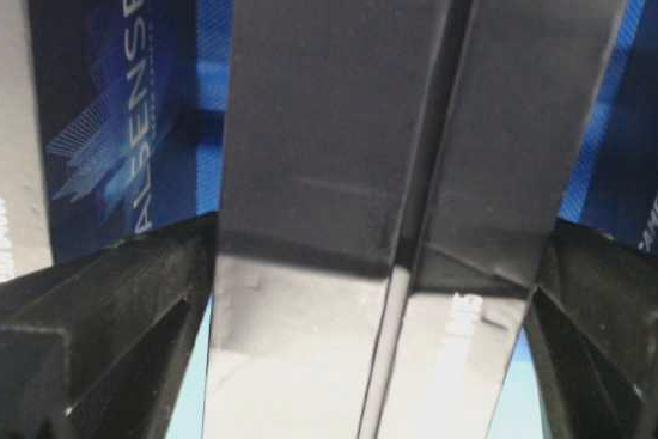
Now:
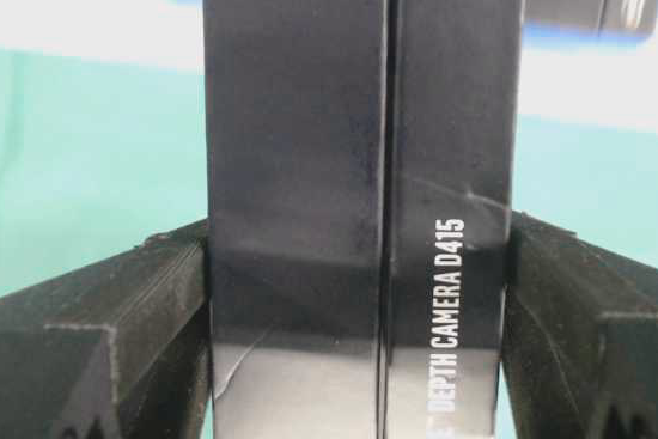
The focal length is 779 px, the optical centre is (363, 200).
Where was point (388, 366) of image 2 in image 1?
out of view
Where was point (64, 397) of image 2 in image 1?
on the gripper
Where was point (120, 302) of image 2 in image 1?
on the gripper
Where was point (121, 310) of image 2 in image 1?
on the gripper
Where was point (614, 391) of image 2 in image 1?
on the gripper
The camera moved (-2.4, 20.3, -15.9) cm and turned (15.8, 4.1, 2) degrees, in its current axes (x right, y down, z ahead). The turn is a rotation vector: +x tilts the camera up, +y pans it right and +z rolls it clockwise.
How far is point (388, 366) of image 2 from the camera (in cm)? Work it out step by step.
In image 1: out of view, so can't triangulate
Depth ≈ 13.0 cm
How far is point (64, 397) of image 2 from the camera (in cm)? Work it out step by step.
In image 1: it moves with the camera, so can't triangulate
Depth ≈ 8.1 cm
